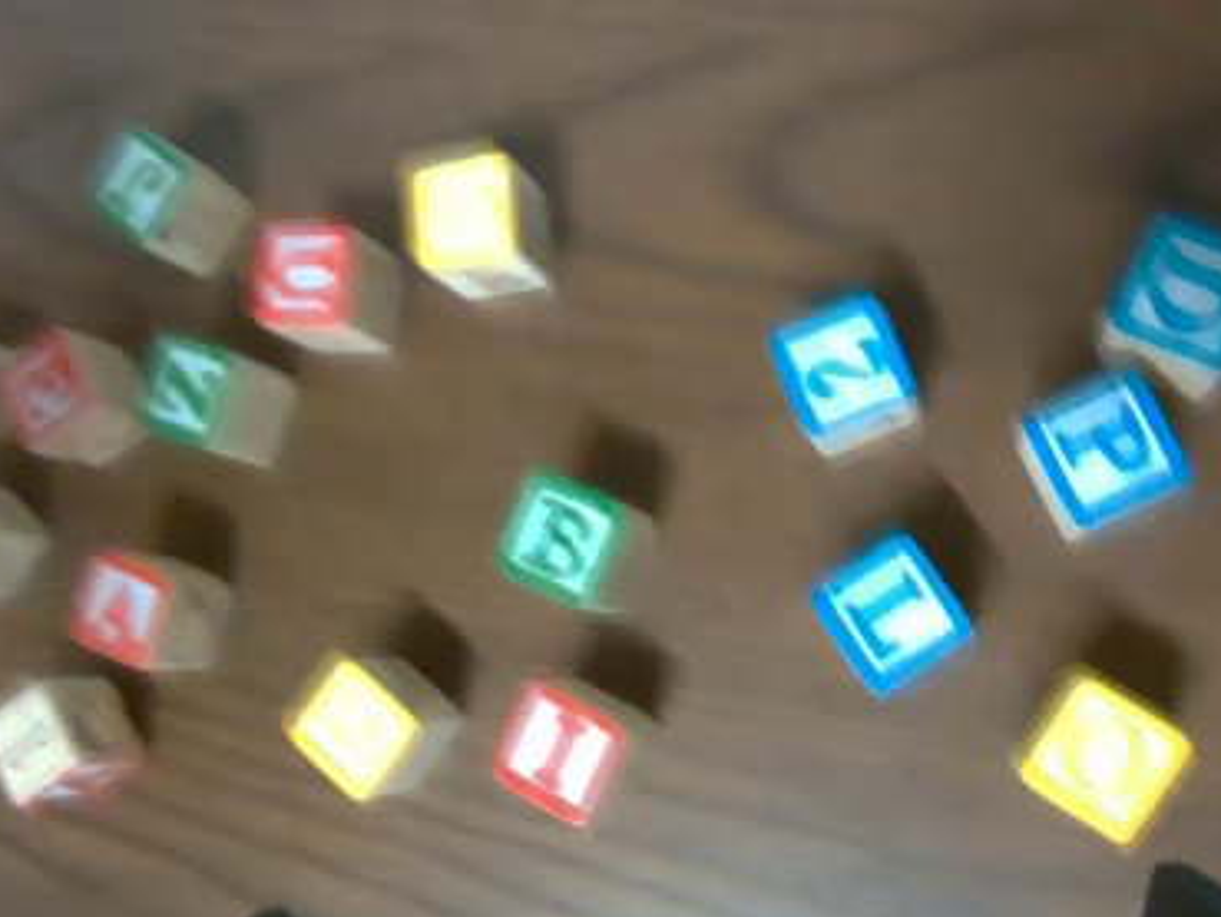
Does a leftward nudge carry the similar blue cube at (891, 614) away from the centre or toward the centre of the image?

toward the centre

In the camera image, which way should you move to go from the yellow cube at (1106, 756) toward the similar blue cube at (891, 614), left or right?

left

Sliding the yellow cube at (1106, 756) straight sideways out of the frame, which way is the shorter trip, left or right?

right

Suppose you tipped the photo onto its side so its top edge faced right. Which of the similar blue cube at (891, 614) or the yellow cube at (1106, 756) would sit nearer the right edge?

the similar blue cube

